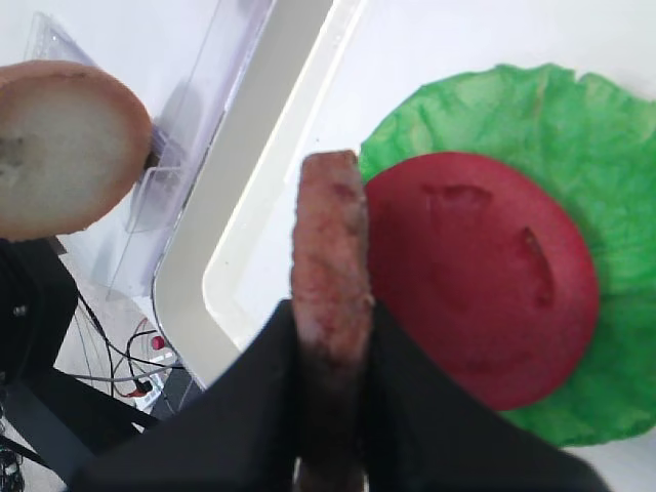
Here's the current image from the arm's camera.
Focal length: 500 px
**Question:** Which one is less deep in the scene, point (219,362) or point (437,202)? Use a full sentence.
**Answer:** When point (219,362) and point (437,202) are compared by distance to the camera, the closer is point (437,202).

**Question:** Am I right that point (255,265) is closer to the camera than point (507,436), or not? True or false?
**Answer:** False.

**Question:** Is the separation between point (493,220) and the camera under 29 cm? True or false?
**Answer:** True.

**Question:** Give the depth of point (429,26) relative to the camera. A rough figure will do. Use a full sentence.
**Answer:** Looking through the camera, point (429,26) is about 18 cm away.

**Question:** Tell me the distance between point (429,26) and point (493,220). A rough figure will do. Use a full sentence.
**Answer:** As the crow flies, point (429,26) to point (493,220) is 8 cm.

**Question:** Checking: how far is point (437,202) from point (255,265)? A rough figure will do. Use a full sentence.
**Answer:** The straight-line distance between point (437,202) and point (255,265) is 12 cm.

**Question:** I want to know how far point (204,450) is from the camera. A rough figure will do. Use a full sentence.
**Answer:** From the viewpoint of this photo, point (204,450) is 6 cm away.

